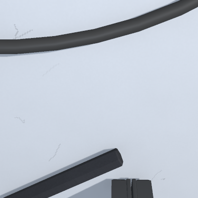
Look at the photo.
Tell me how far into the scene pixel <24, 9> sits, measured from the camera.

7.2cm

Tell me how far into the scene pixel <160, 66> sits, measured from the camera.

8.5cm

Tell me how far into the scene pixel <130, 58> sits, measured from the camera.

8.2cm

